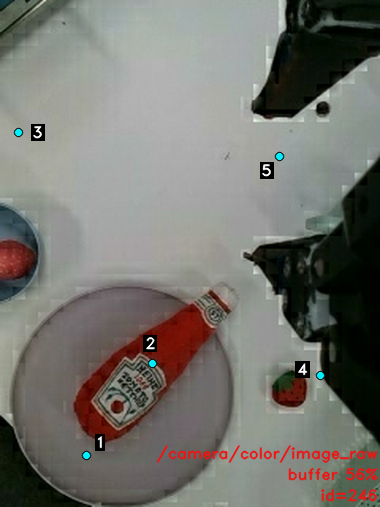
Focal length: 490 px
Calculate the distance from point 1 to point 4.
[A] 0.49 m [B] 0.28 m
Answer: [B] 0.28 m
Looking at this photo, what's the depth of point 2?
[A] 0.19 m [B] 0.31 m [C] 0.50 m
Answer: [C] 0.50 m
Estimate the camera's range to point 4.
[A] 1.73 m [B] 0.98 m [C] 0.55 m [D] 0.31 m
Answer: [C] 0.55 m
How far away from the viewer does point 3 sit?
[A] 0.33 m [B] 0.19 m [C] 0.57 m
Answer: [C] 0.57 m
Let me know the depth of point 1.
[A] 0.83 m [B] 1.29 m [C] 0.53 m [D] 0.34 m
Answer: [C] 0.53 m
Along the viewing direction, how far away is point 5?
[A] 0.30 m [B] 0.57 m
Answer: [B] 0.57 m
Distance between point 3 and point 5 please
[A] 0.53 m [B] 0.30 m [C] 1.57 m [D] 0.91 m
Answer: [B] 0.30 m
